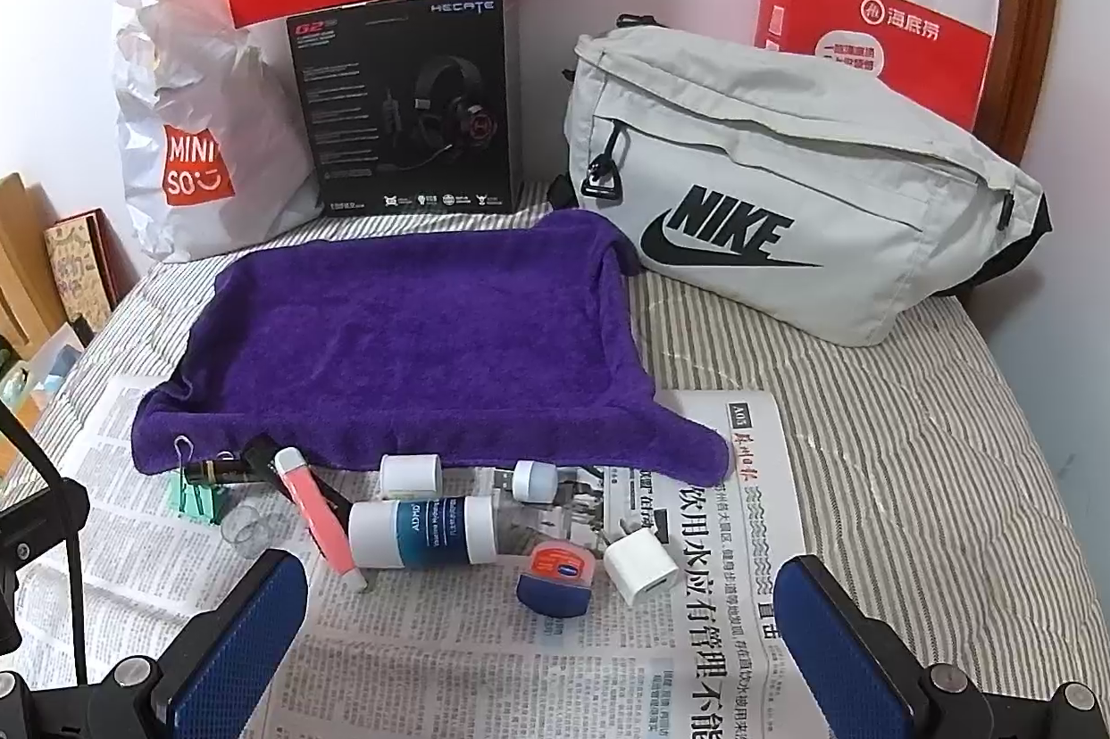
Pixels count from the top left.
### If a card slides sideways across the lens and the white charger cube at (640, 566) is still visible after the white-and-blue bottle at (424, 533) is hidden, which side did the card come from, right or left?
left

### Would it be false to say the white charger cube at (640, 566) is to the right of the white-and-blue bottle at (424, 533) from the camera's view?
no

